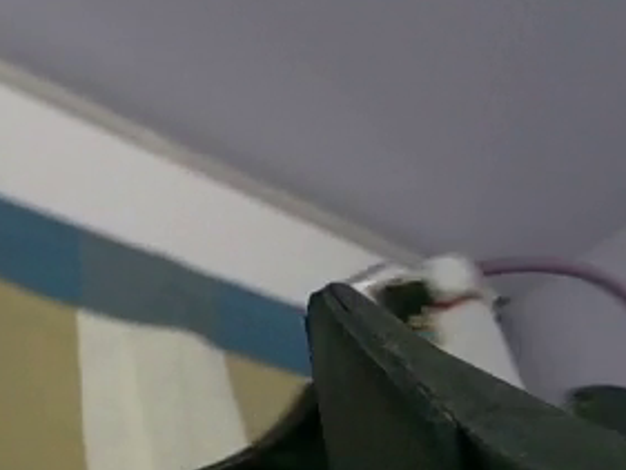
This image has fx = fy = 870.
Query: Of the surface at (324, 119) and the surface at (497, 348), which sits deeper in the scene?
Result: surface at (497, 348)
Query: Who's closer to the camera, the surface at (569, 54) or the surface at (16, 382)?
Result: surface at (16, 382)
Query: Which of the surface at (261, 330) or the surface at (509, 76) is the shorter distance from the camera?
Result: surface at (261, 330)
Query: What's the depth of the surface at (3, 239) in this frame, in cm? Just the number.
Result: 60.6
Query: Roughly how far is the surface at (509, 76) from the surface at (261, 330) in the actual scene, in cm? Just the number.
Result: 35.1
